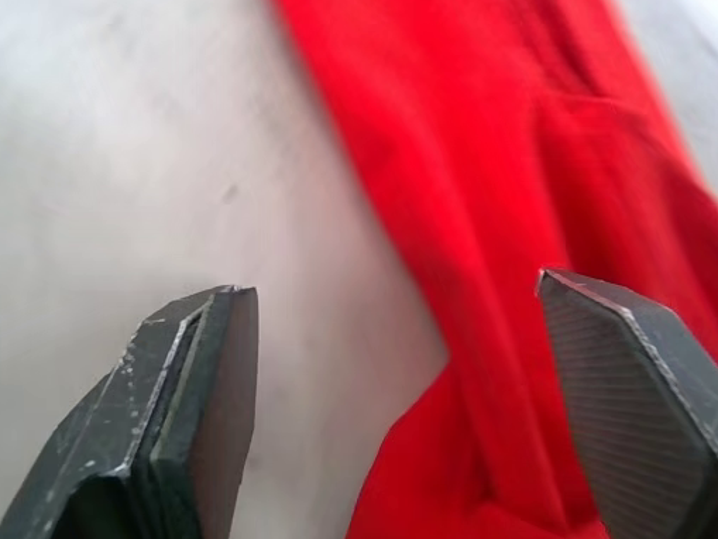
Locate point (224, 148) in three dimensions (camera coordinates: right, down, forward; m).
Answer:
(-0.028, -0.025, 0.114)

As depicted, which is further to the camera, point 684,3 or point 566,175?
point 684,3

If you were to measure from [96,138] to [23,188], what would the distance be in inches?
0.64

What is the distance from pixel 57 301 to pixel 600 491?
3.36 inches

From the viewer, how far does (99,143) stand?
99 millimetres

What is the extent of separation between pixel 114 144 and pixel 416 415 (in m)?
0.077

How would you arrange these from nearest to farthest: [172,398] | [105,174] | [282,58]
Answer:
1. [172,398]
2. [105,174]
3. [282,58]

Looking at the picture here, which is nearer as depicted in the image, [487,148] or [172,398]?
[172,398]

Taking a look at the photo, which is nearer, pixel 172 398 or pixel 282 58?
pixel 172 398

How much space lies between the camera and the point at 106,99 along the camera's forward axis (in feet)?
0.337

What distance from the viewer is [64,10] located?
0.344ft

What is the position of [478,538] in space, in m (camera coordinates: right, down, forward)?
(0.022, 0.048, 0.100)

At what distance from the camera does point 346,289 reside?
0.383 feet

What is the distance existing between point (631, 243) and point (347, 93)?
87 mm

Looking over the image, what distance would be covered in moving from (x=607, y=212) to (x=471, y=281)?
58mm

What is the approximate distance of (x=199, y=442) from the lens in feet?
0.198

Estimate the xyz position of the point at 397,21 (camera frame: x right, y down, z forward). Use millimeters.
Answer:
(10, -64, 144)

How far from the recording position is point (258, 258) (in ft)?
0.358

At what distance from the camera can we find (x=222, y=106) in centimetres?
11.7

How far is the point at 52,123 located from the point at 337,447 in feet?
0.253

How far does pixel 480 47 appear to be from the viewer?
15.7cm

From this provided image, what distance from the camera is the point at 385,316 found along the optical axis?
0.386 feet

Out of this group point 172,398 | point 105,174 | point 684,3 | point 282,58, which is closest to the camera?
point 172,398
